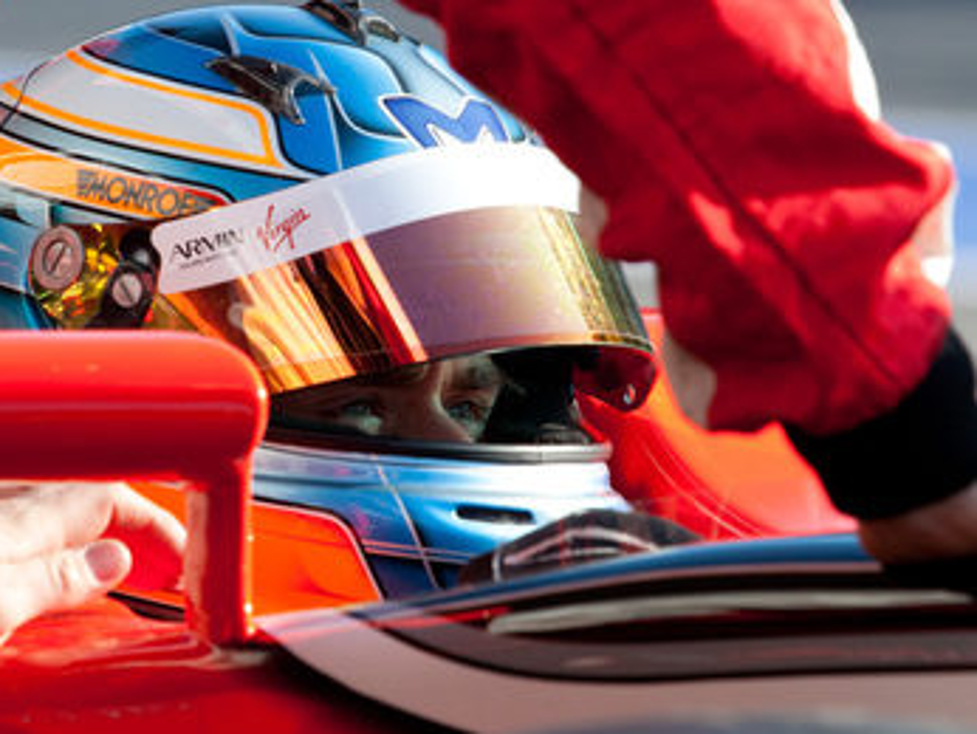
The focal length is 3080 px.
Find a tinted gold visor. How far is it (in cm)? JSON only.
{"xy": [416, 295], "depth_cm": 125.5}
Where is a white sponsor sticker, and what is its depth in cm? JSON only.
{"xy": [357, 210], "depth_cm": 127.3}
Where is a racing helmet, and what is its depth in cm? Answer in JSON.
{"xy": [303, 258], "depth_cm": 127.5}
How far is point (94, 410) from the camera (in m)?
0.884
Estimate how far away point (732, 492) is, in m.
1.318
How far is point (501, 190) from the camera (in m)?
1.296
